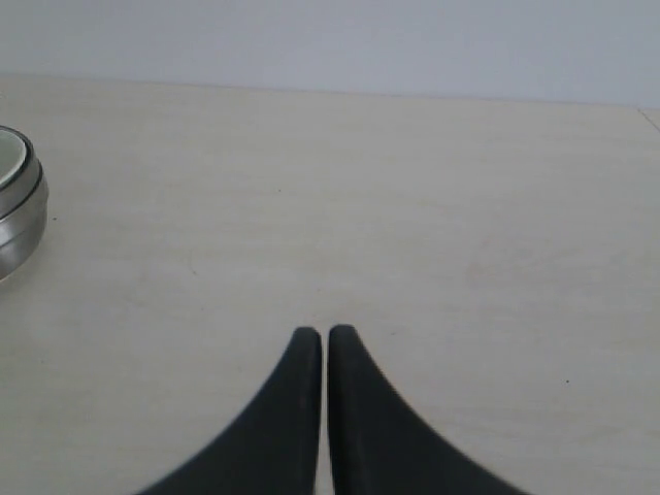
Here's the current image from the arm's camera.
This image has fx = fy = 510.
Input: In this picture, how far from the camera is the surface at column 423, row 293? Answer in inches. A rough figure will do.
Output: 14 inches
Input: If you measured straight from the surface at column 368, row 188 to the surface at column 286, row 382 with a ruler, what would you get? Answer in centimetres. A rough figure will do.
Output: 39 centimetres
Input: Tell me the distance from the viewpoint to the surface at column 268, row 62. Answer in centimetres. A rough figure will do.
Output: 62 centimetres
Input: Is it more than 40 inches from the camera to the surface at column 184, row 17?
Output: no
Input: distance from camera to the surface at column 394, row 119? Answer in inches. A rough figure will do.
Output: 23 inches
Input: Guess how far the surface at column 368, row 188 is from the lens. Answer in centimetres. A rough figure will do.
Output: 48 centimetres
